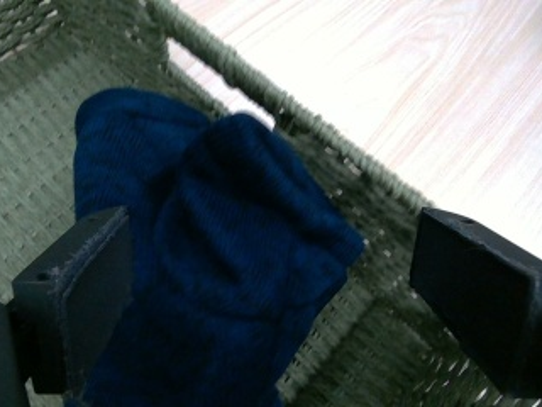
Of the surface at 483,336 and the surface at 454,350, the more distant from the viewpoint is the surface at 454,350.
The surface at 393,229 is at a depth of 6.6 in.
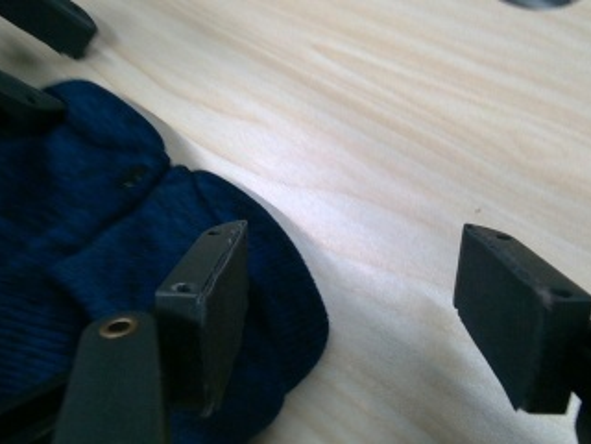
Of the surface at 385,261 and the surface at 412,115, the more distant from the viewpoint is the surface at 412,115.
The surface at 268,261 is at a depth of 4.4 in.
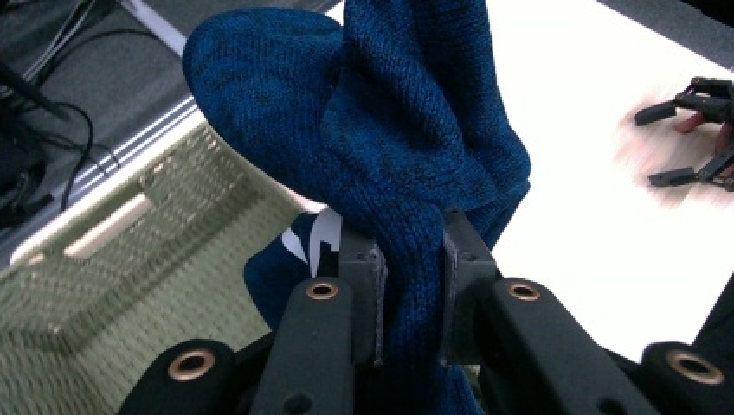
Of the surface at 385,191 and the surface at 56,109, the more distant from the viewpoint is the surface at 56,109.
The surface at 691,26 is at a depth of 45.0 in.
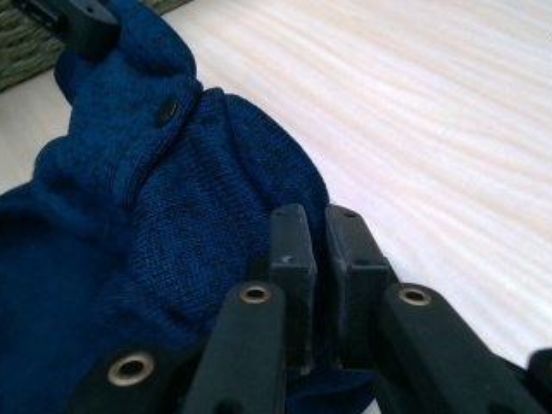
Of the surface at 364,280 and the surface at 59,176, the more distant from the viewpoint is the surface at 59,176.
The surface at 376,213 is at a depth of 8.5 in.
